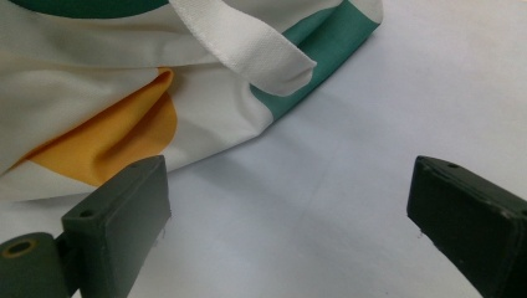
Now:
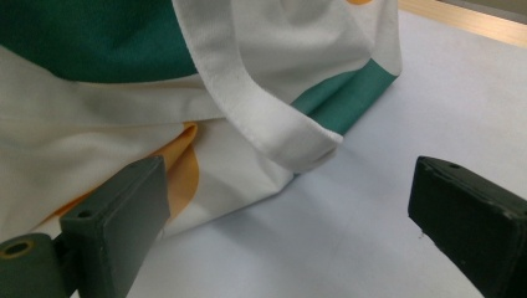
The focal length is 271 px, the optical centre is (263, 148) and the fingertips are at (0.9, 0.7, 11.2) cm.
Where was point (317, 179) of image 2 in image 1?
[298, 123]
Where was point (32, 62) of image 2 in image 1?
out of view
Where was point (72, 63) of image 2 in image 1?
out of view
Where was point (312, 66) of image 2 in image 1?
[287, 4]
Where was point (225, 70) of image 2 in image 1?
out of view
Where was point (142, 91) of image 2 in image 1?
[111, 31]
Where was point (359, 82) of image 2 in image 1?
[339, 27]
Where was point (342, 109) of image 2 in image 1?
[321, 55]
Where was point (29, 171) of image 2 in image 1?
out of view
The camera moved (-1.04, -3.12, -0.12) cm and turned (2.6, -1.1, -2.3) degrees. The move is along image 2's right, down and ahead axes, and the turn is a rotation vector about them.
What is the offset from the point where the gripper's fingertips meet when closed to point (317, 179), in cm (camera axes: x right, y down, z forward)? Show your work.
Match in image 1: (298, 123)
Lens distortion: small
Corrected for the turn = (298, 123) rotated by (-2.6, 1.1, 2.3) degrees = (304, 137)
Shift in y = 137 − 179 = -42 px
Pixels from centre = 137 − 148 = -11 px
Depth = (focal length × move down − pixels from centre × move ahead) ÷ shift = (271 × (-3.12) − (-11) × (-0.12)) ÷ (-42) = (-845.52 − 1.32) ÷ (-42) = -846.84 ÷ (-42) = 20.2 cm
Right of the camera = (x − centre x) × depth ÷ focal length = (317 − 263) × 20.2 ÷ 271 = 4.0 cm
Down from the camera = (y − centre y) × depth ÷ focal length = (179 − 148) × 20.2 ÷ 271 = 2.3 cm
From the fingertips = (right, down, depth) − fingertips = (4.0, 2.3, 20.2) − (0.9, 0.7, 11.2) = (3.1, 1.6, 9.0) cm
Between the fingers? no
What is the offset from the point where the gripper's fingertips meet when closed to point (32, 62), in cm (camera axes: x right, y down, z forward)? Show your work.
Match in image 1: out of view, so can't triangulate
Depth ≈ 12.0 cm
Right of the camera = (x − centre x) × depth ÷ focal length = (32 − 263) × 12.0 ÷ 271 = -10.2 cm
Down from the camera = (y − centre y) × depth ÷ focal length = (62 − 148) × 12.0 ÷ 271 = -3.8 cm
From the fingertips = (right, down, depth) − fingertips = (-10.2, -3.8, 12.0) − (0.9, 0.7, 11.2) = (-11.1, -4.5, 0.8) cm
Between the fingers? no
